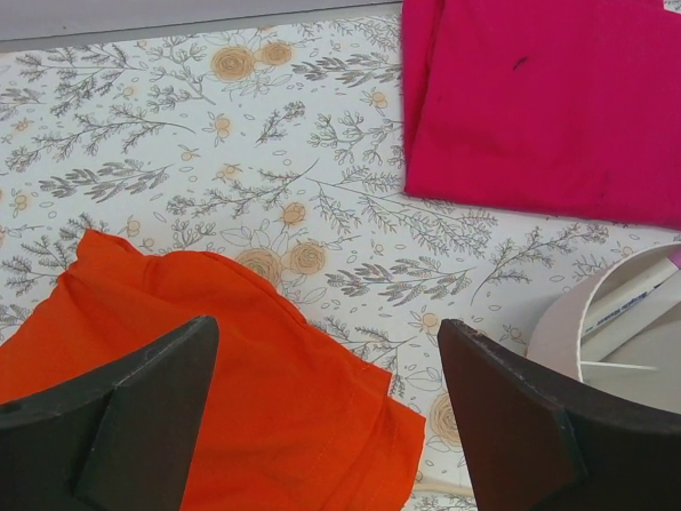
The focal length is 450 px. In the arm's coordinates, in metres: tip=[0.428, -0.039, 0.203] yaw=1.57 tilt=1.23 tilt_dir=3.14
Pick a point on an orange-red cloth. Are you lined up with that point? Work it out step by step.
Orange-red cloth: pixel (306, 457)
Where the gripper would land if it went straight down: (326, 382)
Gap right in the picture: about -0.011 m
Gap up in the picture: about -0.045 m
Picture right, in the arm's axes = (cos(yaw), sin(yaw)) = (cos(1.57), sin(1.57)) = (0.001, 1.000)
Picture up, in the arm's axes = (-sin(yaw), cos(yaw)) = (-1.000, 0.001)
Move = gap right * picture right + gap up * picture up = -0.011 * (0.001, 1.000) + (-0.045) * (-1.000, 0.001) = (0.045, -0.011) m
Target = tip + move = (0.428, -0.039) + (0.045, -0.011) = (0.473, -0.050) m
Distance to move = sqrt(0.045^2 + (-0.011)^2) = 0.046 m
Lined up (within 0.02 m)? 0.046 >= 0.02, so no
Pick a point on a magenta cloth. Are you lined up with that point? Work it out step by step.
Magenta cloth: pixel (552, 104)
Where the gripper would land if it went straight down: (326, 382)
Gap right in the picture: about 0.185 m
Gap up in the picture: about 0.224 m
Picture right, in the arm's axes = (cos(yaw), sin(yaw)) = (cos(1.57), sin(1.57)) = (0.001, 1.000)
Picture up, in the arm's axes = (-sin(yaw), cos(yaw)) = (-1.000, 0.001)
Move = gap right * picture right + gap up * picture up = 0.185 * (0.001, 1.000) + 0.224 * (-1.000, 0.001) = (-0.224, 0.185) m
Target = tip + move = (0.428, -0.039) + (-0.224, 0.185) = (0.204, 0.146) m
Distance to move = sqrt((-0.224)^2 + 0.185^2) = 0.291 m
Lined up (within 0.02 m)? 0.291 >= 0.02, so no
